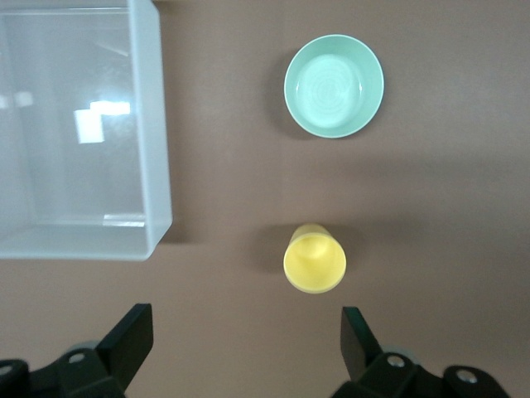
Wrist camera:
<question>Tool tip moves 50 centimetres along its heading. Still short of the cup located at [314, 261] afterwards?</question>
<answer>nope</answer>
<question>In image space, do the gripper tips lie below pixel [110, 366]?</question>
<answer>Nope.</answer>
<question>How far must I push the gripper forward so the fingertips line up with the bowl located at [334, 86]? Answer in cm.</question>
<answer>27.7 centimetres from the fingertips.</answer>
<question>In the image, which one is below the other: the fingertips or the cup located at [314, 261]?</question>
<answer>The fingertips appear below the cup located at [314, 261] in the image.</answer>
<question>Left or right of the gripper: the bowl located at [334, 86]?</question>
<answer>Right, that's it.</answer>
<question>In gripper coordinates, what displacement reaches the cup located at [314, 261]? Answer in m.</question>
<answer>The fingertips will meet the cup located at [314, 261] after a gripper-frame move of 0.077 metres right, 0.049 metres down and 0.295 metres forward.</answer>
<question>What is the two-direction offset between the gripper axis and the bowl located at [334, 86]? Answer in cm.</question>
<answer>The gripper should go 9.8 centimetres right and 19.2 centimetres up.</answer>
